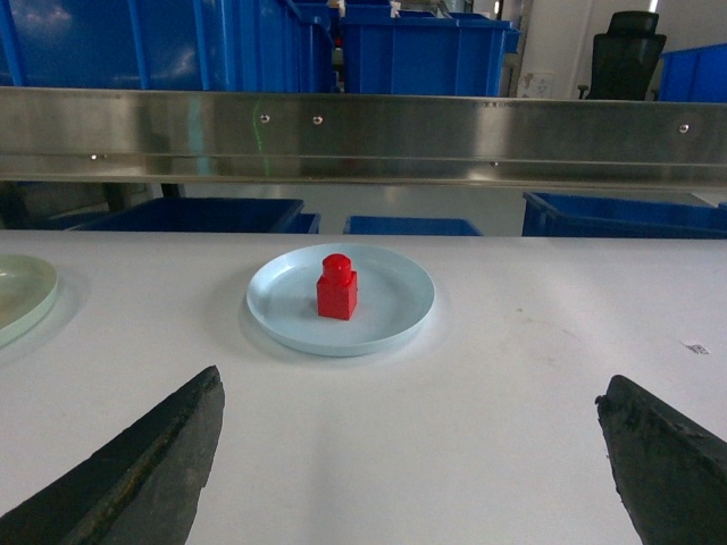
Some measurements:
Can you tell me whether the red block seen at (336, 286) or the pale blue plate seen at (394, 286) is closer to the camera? The red block is closest.
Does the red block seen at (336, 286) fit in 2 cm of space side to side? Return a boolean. false
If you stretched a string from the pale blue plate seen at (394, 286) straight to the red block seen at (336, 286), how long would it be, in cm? roughly 8.9 cm
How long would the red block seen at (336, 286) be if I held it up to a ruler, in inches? 2.4 in, roughly.
